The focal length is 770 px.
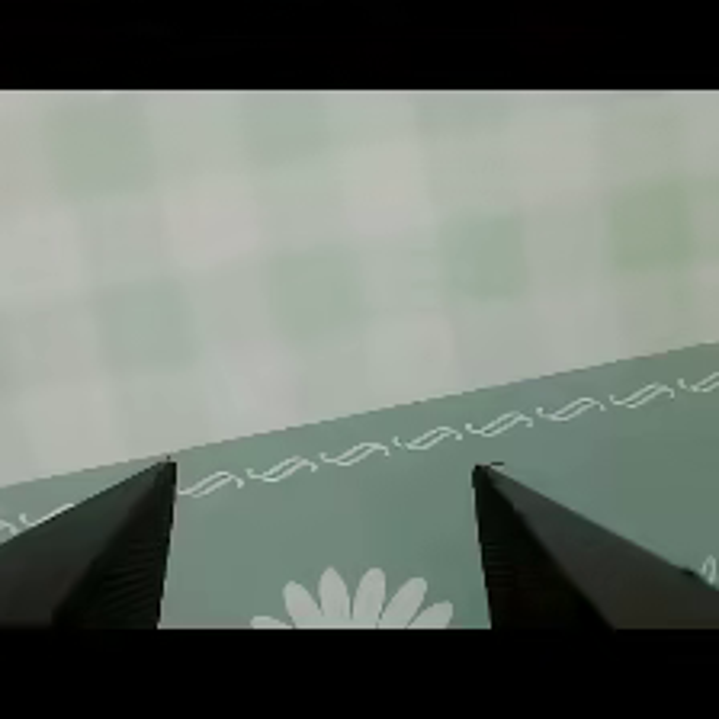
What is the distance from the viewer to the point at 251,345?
0.35 m

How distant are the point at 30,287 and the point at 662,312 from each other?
11.34 inches

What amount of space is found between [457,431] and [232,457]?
10.5 centimetres

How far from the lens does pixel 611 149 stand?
1.146 feet

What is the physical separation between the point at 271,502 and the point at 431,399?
89 mm

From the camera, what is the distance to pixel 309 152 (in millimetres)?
338

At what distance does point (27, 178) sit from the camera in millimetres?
329

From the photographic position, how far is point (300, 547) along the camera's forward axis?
363mm

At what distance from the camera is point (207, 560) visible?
0.36 m

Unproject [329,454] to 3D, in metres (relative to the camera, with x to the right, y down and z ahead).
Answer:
(-0.003, 0.038, 0.358)

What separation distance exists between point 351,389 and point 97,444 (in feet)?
0.39

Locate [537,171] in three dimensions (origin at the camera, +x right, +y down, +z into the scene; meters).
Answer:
(0.091, -0.090, 0.348)

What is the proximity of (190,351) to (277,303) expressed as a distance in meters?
0.04

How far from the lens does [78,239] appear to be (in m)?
0.33

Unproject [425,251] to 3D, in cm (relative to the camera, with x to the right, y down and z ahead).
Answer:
(4.1, -5.4, 34.9)

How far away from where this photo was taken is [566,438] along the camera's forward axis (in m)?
0.37

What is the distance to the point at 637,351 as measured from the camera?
1.195 feet

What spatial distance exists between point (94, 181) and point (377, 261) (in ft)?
0.42
